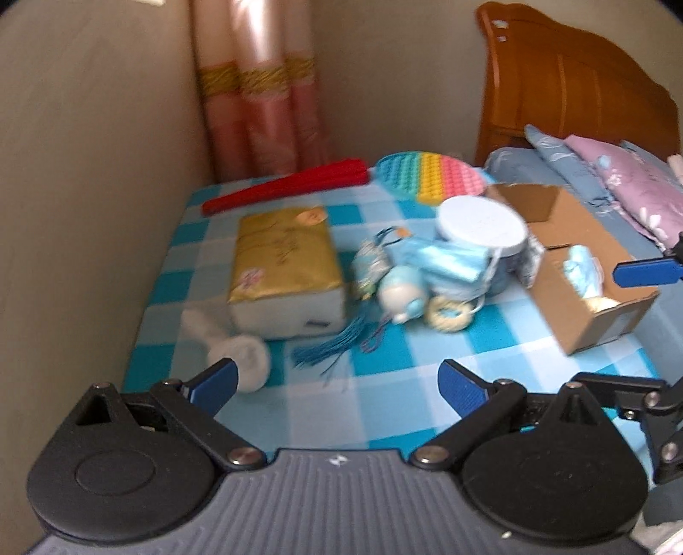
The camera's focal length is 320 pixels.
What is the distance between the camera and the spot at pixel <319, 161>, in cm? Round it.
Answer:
73 centimetres.
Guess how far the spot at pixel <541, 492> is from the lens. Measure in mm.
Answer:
42 millimetres.
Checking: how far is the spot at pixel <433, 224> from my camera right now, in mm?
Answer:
423 millimetres.
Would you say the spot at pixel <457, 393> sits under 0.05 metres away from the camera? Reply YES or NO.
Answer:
NO.
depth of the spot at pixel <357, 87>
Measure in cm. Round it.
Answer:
102 centimetres.
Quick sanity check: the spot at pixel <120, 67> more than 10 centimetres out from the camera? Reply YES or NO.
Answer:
YES.
